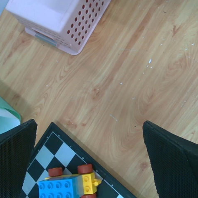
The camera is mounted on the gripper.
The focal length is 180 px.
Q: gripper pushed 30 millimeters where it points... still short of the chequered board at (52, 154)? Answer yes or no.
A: yes
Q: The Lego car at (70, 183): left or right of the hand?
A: Looks like left.
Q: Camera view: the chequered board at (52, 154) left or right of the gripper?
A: Left, no doubt.
